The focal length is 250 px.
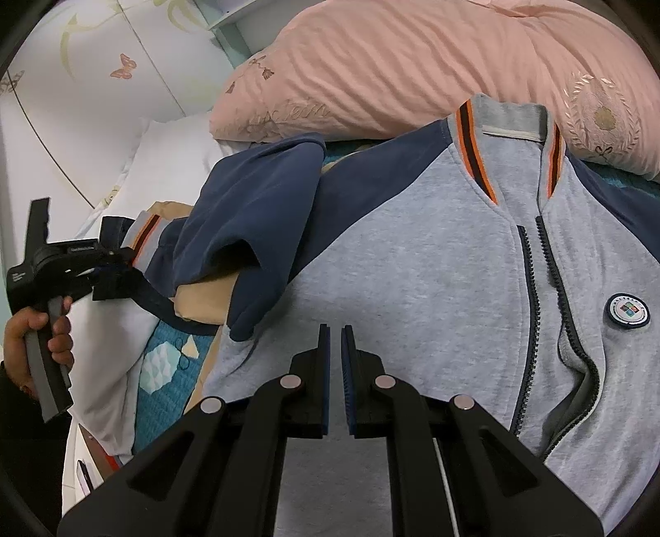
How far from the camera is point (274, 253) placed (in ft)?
0.492

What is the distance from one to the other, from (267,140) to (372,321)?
33.3 centimetres

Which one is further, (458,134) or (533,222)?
(458,134)

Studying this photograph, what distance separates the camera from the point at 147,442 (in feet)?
0.634

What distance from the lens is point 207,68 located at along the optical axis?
603 mm

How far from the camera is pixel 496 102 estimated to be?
17.5cm

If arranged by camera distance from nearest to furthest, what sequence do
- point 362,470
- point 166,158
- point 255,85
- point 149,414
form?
point 362,470 < point 149,414 < point 255,85 < point 166,158

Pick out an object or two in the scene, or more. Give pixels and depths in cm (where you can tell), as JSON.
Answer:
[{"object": "big pink duvet", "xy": [413, 62], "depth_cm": 19.7}, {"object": "grey zip jacket", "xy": [413, 269], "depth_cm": 17.8}, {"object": "butterfly-patterned wall", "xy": [103, 62]}]

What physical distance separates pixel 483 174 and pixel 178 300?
285 millimetres

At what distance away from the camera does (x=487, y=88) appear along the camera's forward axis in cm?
17.8

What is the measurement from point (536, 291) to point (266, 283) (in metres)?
0.182

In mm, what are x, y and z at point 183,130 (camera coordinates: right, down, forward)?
(-299, -285, 403)

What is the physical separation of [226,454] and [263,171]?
0.195m

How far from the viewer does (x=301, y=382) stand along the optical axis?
0.251ft

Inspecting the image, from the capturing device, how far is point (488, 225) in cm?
17.1

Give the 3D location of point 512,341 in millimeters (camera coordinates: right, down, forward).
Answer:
(114, 45, 125)

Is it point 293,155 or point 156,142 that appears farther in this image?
point 156,142

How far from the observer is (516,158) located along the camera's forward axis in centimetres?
17.2
